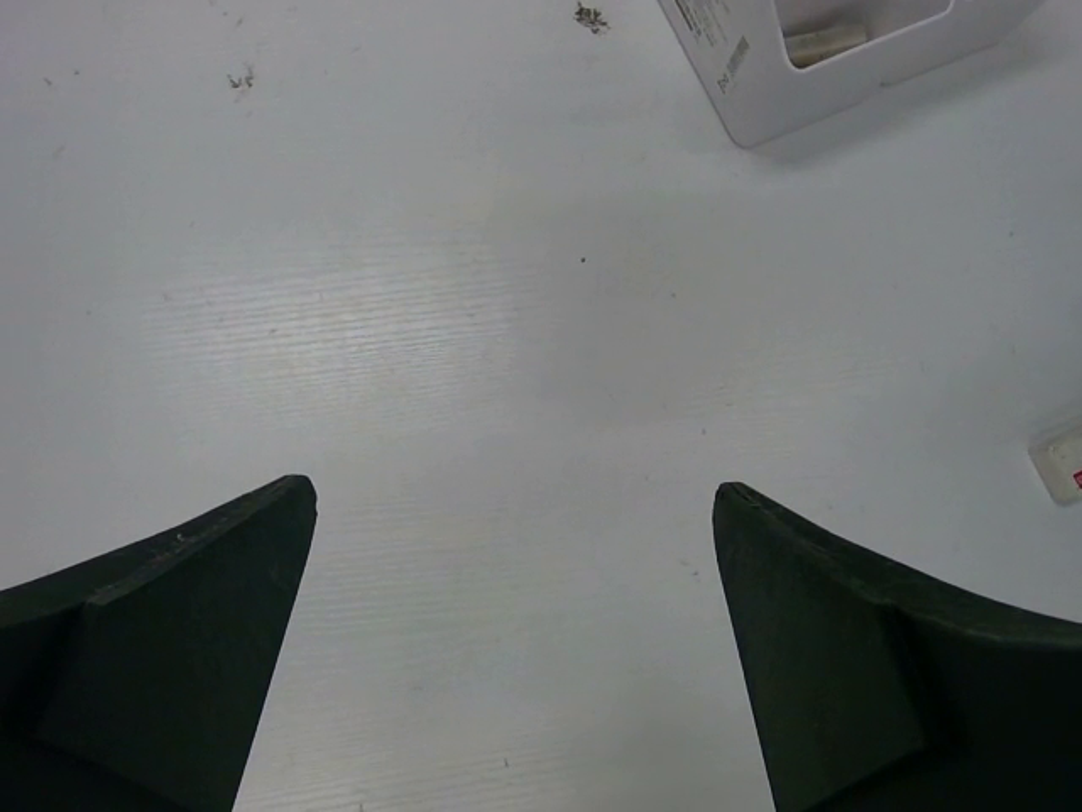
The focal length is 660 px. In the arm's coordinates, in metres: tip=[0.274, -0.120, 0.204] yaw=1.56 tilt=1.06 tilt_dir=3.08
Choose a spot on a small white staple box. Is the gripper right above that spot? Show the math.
Small white staple box: pixel (734, 41)
Where the gripper would land: (491, 514)
Offset right in the picture ≈ 0.115 m
Offset up in the picture ≈ 0.233 m
Picture right, in the arm's axes = (cos(yaw), sin(yaw)) = (cos(1.56), sin(1.56)) = (0.011, 1.000)
Picture up, in the arm's axes = (-sin(yaw), cos(yaw)) = (-1.000, 0.011)
Move = offset right × picture right + offset up × picture up = 0.115 × (0.011, 1.000) + 0.233 × (-1.000, 0.011) = (-0.232, 0.118) m
New position = tip + move = (0.274, -0.120) + (-0.232, 0.118) = (0.042, -0.002) m
Length of the move = √((-0.232)² + 0.118²) = 0.260 m
Lined up (within 0.02 m)? 0.260 ≥ 0.02, so no
